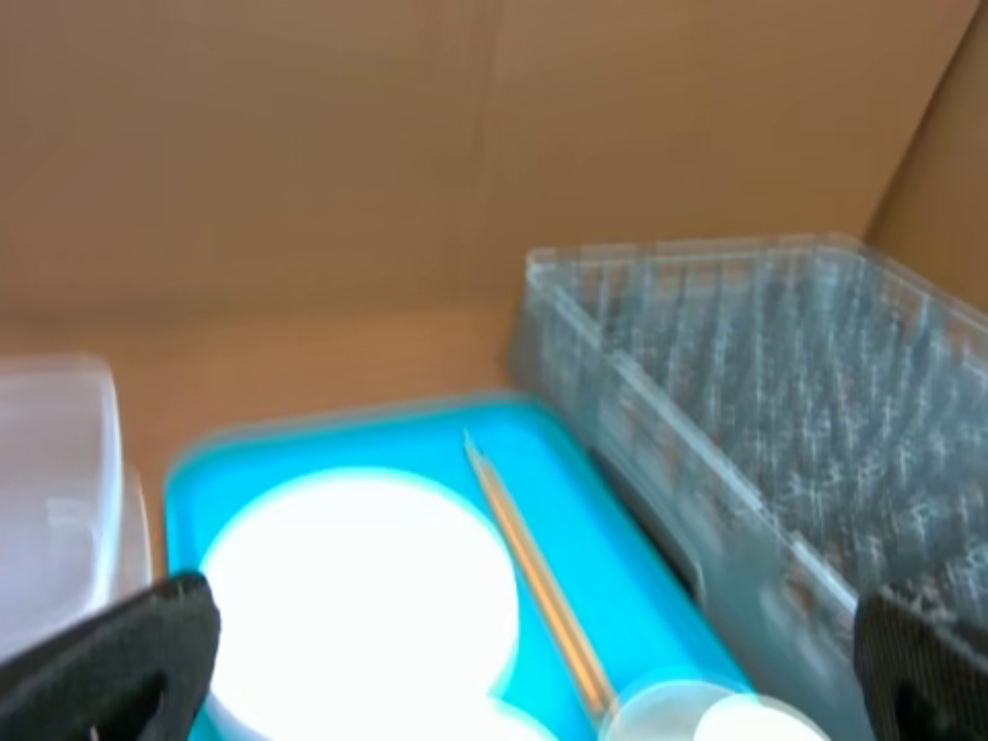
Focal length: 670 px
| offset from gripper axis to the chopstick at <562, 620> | 1.6 centimetres right, 26.1 centimetres down |
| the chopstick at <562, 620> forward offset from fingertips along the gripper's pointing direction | 24.6 centimetres |
